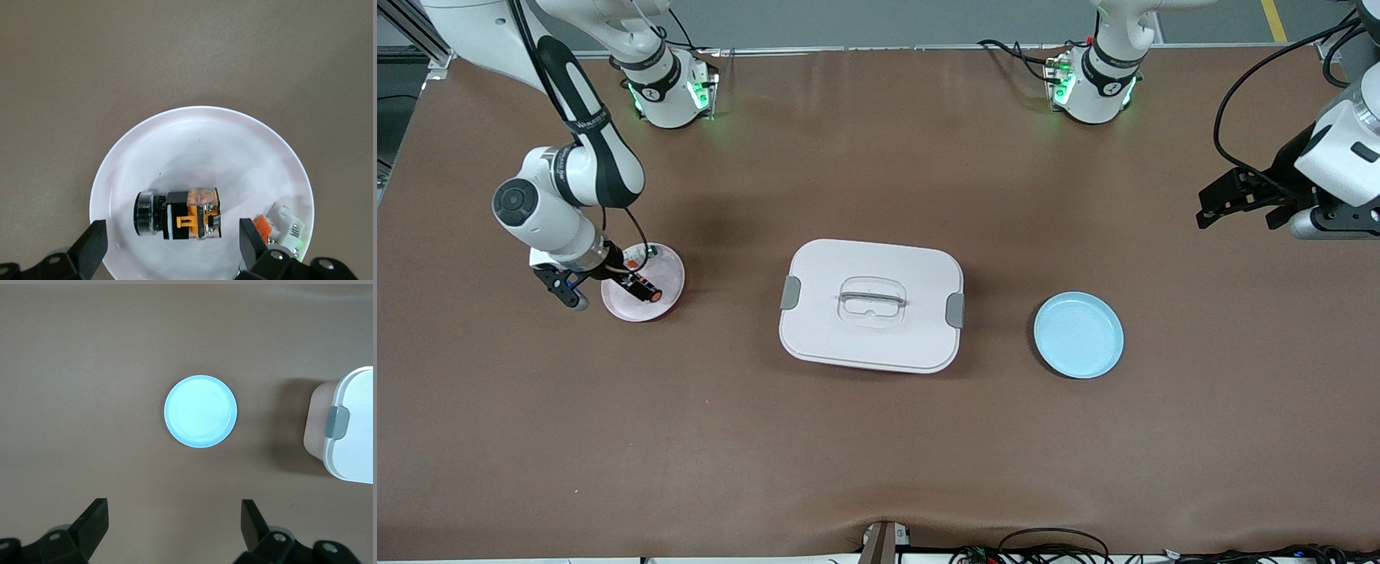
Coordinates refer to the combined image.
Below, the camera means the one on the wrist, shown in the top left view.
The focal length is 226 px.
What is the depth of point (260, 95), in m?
0.19
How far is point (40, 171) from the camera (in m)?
0.20
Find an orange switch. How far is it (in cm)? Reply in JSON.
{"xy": [180, 213], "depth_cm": 16.8}
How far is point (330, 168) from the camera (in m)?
0.20
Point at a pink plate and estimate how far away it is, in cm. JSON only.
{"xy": [204, 140], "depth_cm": 19.3}
